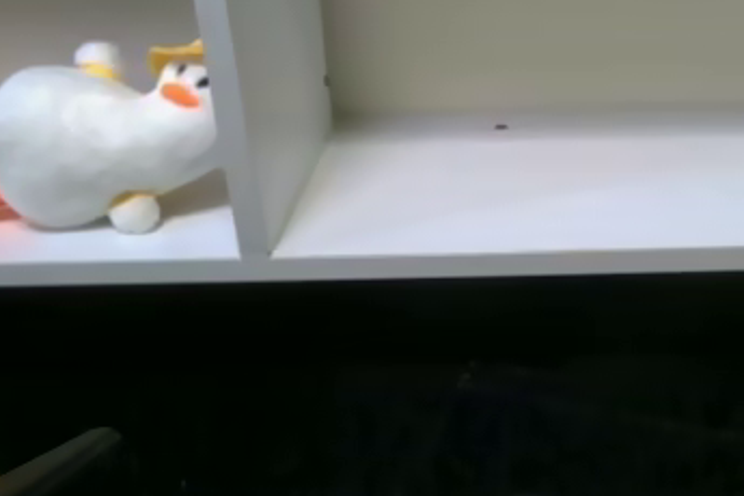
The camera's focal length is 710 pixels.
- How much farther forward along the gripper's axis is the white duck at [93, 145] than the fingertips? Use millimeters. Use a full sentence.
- The axial distance from the jaws to the white duck at [93, 145] is 222mm.
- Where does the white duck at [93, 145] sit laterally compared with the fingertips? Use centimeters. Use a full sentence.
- The left/right gap between the gripper fingers and the white duck at [93, 145] measures 17.5cm to the left.
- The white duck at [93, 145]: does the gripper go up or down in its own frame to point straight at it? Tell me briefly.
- You'd move down.
